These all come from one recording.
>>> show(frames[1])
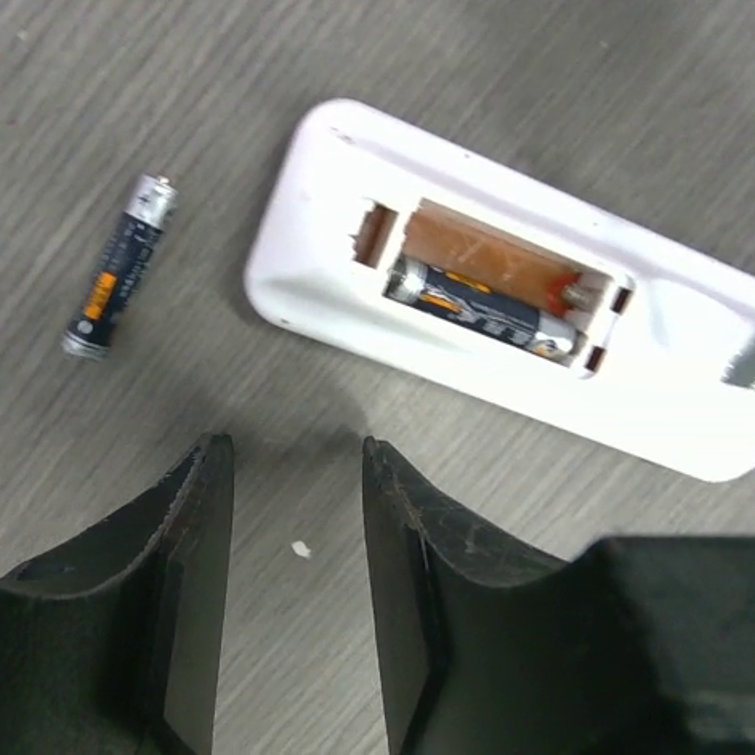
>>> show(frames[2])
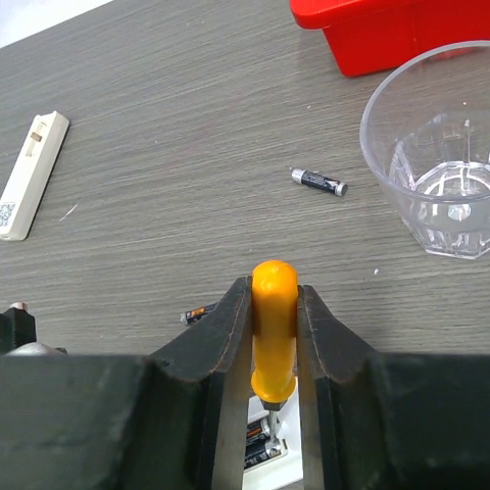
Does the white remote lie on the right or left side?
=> left
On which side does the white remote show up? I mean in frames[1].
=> right
